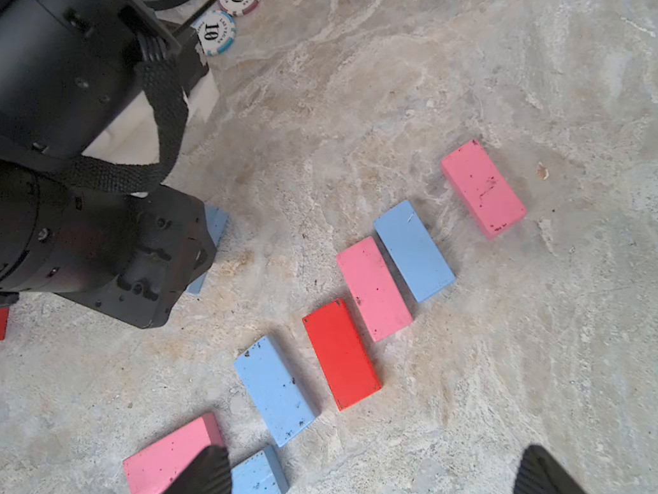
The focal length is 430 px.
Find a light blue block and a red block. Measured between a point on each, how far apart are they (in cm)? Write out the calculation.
Light blue block: pixel (261, 484), depth: about 26.5 cm
Red block: pixel (346, 364), depth: about 27.5 cm
Offset in the image plane: about 8.3 cm
Depth offset = 27.5 - 26.5 = 1.0 cm
Distance = sqrt(offset in the image plane^2 + depth offset^2) = sqrt(8.3^2 + 1.0^2) = 8.4 cm
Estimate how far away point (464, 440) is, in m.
0.27
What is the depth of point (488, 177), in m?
0.29
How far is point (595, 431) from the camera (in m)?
0.26
